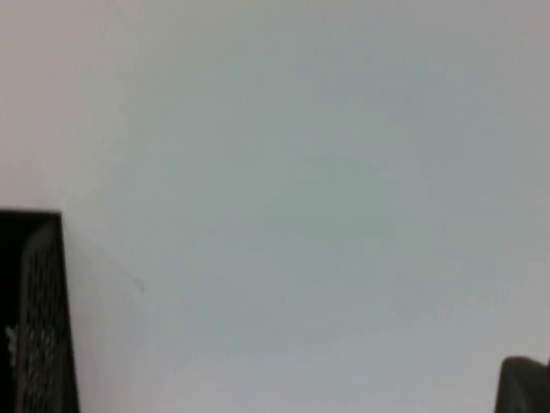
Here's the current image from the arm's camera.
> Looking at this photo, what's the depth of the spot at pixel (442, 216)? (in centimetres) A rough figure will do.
Roughly 56 centimetres from the viewpoint.
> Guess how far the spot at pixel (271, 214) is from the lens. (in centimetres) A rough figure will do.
Looks like 57 centimetres.
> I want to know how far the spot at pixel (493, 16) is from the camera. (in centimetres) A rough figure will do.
It's about 51 centimetres away.
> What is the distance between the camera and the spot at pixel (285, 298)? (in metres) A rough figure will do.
The camera is 0.60 metres from the spot at pixel (285, 298).
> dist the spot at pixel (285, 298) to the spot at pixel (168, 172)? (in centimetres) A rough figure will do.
Roughly 16 centimetres in a straight line.
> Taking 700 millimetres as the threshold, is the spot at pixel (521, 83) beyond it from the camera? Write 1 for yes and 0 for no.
0
